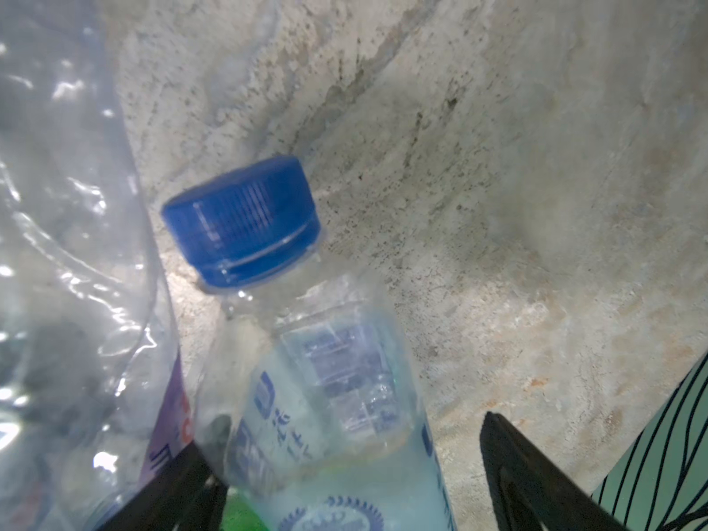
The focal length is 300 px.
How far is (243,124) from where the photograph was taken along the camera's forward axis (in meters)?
0.090

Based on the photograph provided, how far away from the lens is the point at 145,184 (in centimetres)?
9.3

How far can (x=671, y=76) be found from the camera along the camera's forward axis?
10.0 centimetres

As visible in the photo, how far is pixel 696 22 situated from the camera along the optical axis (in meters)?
0.094

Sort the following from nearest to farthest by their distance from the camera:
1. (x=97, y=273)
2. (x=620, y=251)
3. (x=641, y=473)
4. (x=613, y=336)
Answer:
(x=97, y=273), (x=620, y=251), (x=613, y=336), (x=641, y=473)

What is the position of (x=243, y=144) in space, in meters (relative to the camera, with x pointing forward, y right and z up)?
(0.092, -0.034, 0.035)

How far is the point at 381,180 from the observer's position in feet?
0.334

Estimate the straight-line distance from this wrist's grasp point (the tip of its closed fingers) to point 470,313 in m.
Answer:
0.069

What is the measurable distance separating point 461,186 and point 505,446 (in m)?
0.076

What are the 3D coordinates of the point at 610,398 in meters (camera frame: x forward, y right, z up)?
(0.169, 0.145, -0.070)

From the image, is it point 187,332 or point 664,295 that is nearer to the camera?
point 187,332

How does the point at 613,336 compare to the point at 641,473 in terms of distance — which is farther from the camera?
the point at 641,473

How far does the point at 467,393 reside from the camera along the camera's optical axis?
0.151m

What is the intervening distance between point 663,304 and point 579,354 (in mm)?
44

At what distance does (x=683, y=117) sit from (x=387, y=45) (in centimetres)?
11.2

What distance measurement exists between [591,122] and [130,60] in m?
0.145

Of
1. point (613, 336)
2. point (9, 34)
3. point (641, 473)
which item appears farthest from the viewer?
point (641, 473)

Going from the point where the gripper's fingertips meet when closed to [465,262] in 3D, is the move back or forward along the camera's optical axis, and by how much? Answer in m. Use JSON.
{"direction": "forward", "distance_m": 0.024}

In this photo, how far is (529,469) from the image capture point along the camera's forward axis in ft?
0.230

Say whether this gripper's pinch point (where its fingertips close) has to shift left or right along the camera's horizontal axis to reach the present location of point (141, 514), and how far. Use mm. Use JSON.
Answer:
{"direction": "left", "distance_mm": 42}

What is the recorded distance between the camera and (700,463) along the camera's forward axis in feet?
0.715

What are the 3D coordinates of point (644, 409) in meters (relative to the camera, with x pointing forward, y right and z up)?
(0.178, 0.173, -0.080)

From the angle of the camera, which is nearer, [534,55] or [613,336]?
[534,55]

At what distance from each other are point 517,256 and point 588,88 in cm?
5.8

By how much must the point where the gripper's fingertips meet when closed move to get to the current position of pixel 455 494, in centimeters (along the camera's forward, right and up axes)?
(9.3, 6.3, -8.4)

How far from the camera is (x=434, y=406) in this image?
0.152 metres

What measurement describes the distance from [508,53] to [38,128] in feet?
0.453
